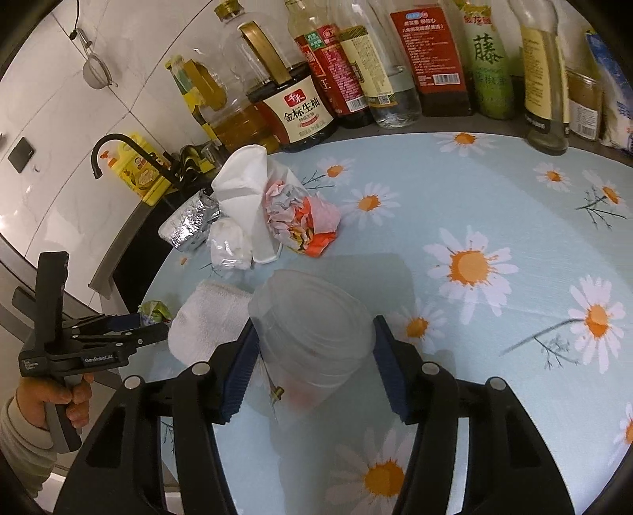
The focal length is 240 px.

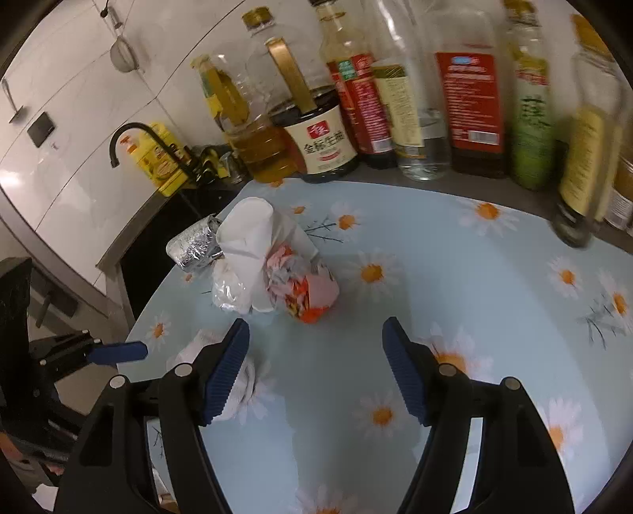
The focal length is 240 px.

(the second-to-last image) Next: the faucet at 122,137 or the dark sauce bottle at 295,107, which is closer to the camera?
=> The dark sauce bottle.
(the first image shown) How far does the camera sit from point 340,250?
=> About 19.0 cm.
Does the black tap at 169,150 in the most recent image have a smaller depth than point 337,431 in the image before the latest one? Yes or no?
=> No.
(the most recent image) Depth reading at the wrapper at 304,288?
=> About 16.7 cm.
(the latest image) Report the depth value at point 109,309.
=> About 41.4 cm.
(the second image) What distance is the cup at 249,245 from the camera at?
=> About 17.1 cm.
